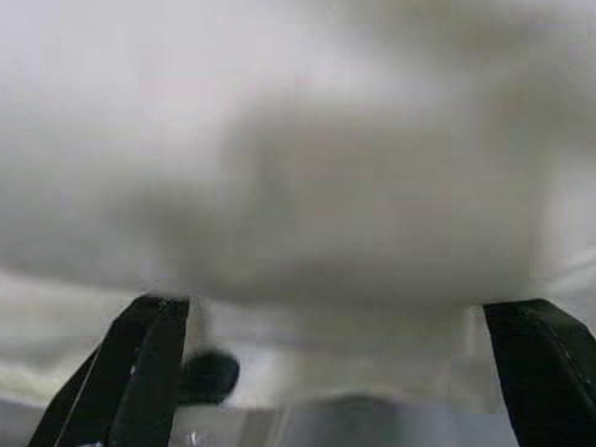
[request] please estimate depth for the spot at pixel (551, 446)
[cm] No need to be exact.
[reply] 8 cm
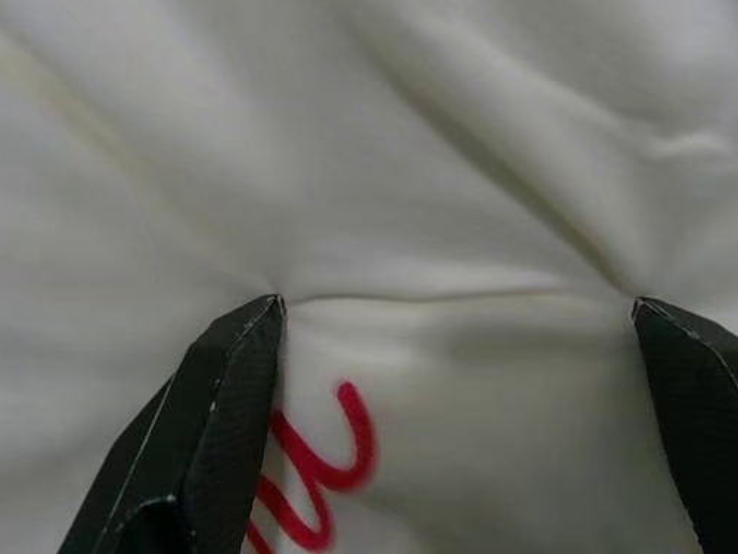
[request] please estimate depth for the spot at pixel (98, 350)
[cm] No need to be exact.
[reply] 10 cm
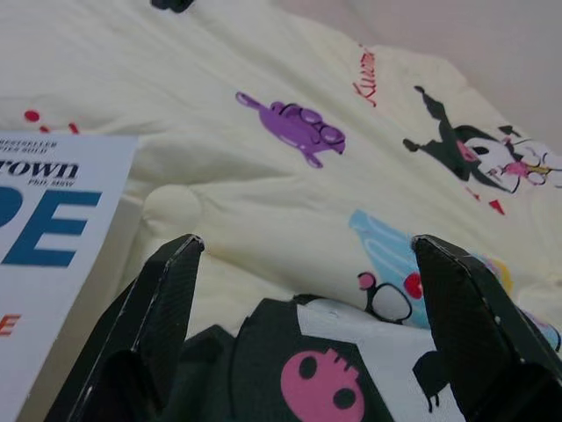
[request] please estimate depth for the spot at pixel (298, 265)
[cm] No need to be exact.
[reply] 24 cm
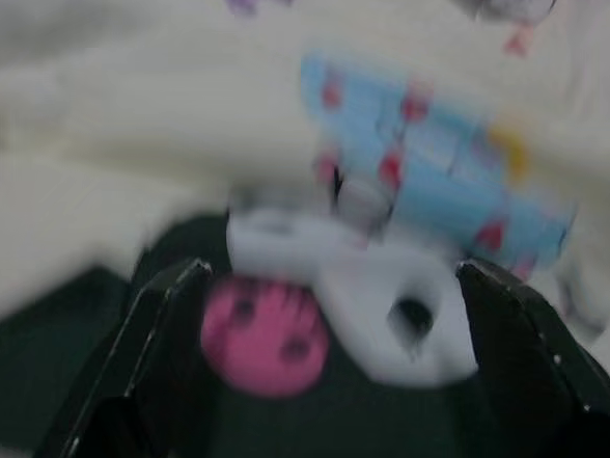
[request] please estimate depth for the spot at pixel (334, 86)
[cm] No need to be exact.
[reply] 21 cm
